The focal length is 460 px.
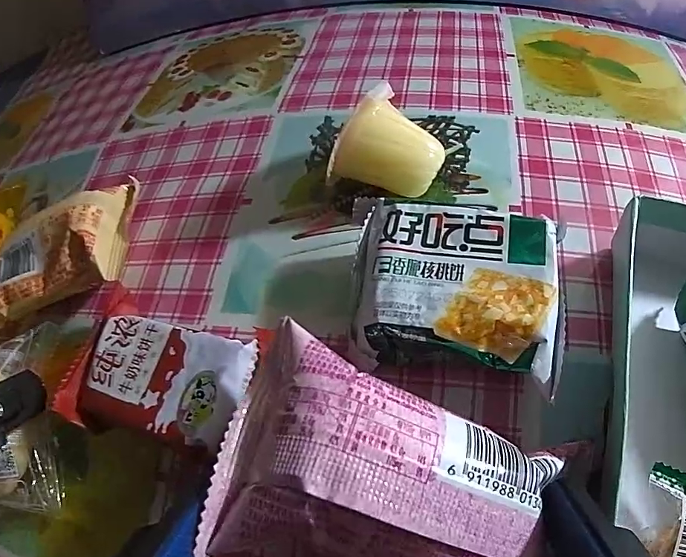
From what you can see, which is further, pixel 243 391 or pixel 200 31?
pixel 200 31

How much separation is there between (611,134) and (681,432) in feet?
0.478

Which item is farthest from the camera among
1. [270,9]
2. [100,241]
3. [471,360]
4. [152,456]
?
[270,9]

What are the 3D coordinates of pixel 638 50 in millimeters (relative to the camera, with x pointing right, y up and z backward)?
(188, 162, -229)

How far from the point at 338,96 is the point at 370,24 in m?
0.089

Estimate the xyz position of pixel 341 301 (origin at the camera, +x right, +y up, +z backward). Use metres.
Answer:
(-0.001, -0.009, -0.168)

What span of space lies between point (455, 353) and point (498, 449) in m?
0.036

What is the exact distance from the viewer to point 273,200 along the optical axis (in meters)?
0.201

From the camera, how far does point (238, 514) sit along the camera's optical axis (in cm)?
9.1

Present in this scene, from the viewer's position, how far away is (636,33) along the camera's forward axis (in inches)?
9.45

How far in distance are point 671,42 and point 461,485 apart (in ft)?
1.105

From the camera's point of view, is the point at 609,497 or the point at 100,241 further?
the point at 100,241

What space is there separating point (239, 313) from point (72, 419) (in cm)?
7.7

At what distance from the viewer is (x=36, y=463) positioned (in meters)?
0.138

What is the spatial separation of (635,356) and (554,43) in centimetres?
20.8

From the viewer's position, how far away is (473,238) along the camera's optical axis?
0.460ft

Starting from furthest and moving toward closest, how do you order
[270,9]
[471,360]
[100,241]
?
[270,9]
[100,241]
[471,360]

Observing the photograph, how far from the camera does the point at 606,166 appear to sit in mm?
180

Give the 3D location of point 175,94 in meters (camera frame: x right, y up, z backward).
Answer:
(-0.111, 0.126, -0.273)

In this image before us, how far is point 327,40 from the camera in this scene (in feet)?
0.892

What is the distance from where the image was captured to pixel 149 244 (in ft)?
0.672

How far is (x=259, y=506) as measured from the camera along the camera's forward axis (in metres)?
0.089
